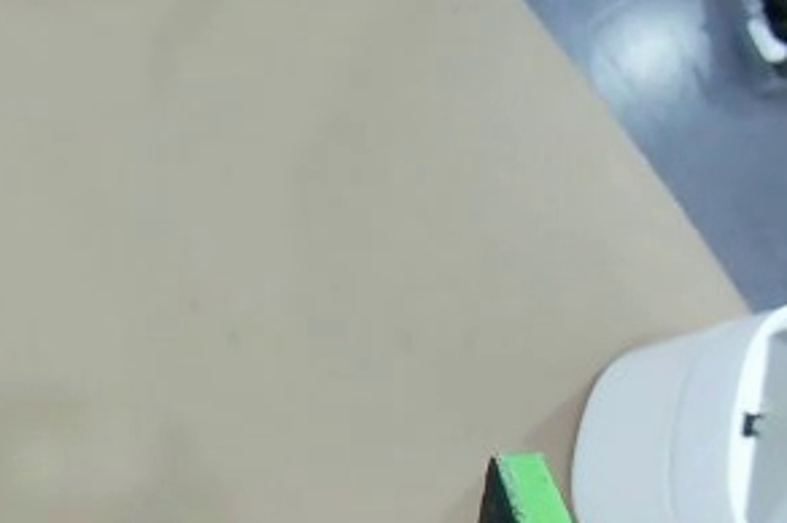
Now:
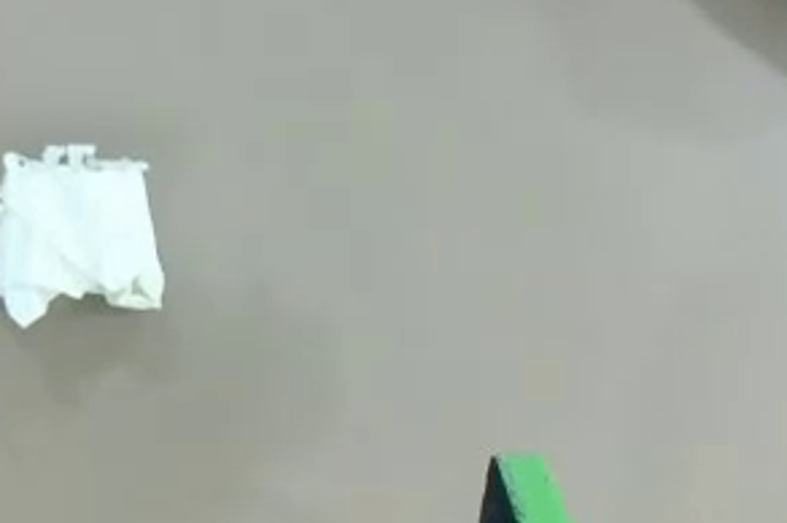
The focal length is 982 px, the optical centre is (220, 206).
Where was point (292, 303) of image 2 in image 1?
[8, 187]
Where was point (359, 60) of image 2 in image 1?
[28, 19]
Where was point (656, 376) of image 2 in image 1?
[312, 194]
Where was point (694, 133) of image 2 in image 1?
[301, 18]
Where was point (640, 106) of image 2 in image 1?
[251, 8]
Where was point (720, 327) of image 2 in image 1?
[361, 151]
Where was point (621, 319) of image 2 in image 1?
[269, 157]
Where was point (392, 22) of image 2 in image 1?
out of view
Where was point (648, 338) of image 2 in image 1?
[297, 167]
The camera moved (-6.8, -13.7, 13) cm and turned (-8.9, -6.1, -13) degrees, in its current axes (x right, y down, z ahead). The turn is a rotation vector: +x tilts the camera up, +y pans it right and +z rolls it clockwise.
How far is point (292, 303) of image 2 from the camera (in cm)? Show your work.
Match in image 1: (8, 187)
Lens distortion: small
Without the rotation = (8, 187) rotated by (8.9, 6.1, 13) degrees = (139, 0)
Parallax in y = 0 - 303 = -303 px
Pixels from centre = 0 - 206 = -206 px
Depth = (focal length * move down - pixels from centre * move ahead) / parallax = (982 * (-13.7) - (-206) * 13) / (-303) = (-13453.4 - (-2678)) / (-303) = -10775.4 / (-303) = 35.6 cm
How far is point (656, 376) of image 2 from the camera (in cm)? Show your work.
Match in image 1: (312, 194)
Lens distortion: too large to triangulate
Estimated depth: about 37.1 cm
